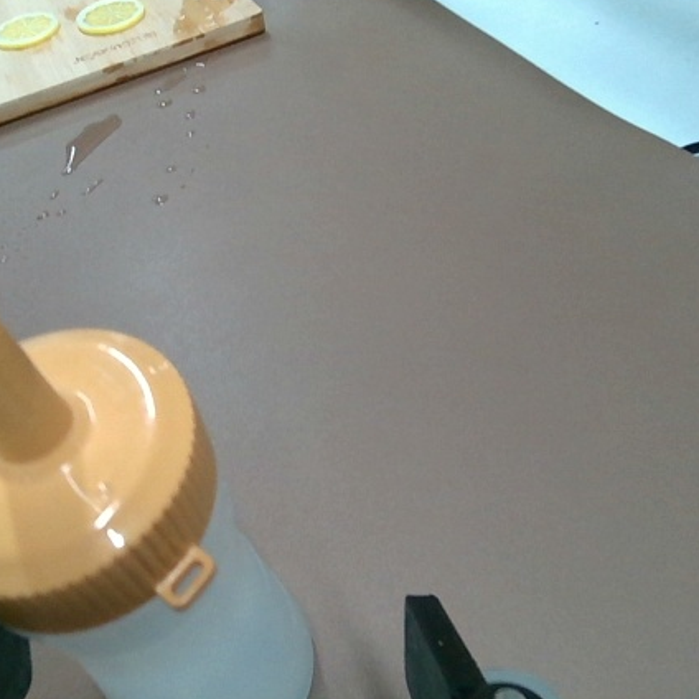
Depth to the orange cap at pixel (56,487), please. No need to be exact.
Approximately 4 inches
Is the gripper more to the left than the orange cap at pixel (56,487) is?
No
In the end effector frame, what up/down move lines me up with the orange cap at pixel (56,487)? No need to be exact.
Up 2 inches
